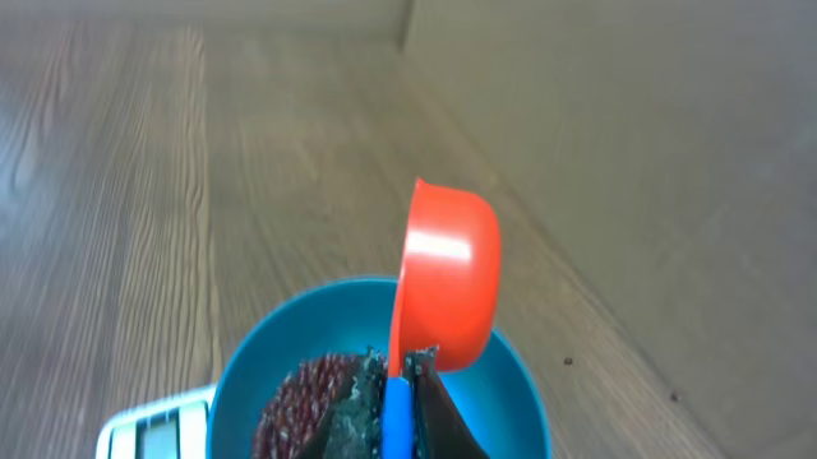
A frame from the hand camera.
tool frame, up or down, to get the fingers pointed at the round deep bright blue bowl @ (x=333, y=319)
Move the gripper down.
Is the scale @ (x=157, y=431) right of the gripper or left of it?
left
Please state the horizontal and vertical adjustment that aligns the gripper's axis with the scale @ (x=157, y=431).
It's 15.3 cm left and 14.9 cm down.
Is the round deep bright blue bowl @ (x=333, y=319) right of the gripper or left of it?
left
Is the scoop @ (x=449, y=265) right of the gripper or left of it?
right
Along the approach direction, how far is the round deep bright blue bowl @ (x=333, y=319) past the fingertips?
Around 15.0 cm forward.
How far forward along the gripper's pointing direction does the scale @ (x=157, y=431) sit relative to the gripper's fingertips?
10.5 cm along the approach axis.
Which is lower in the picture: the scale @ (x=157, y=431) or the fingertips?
The scale @ (x=157, y=431) is lower in the picture.
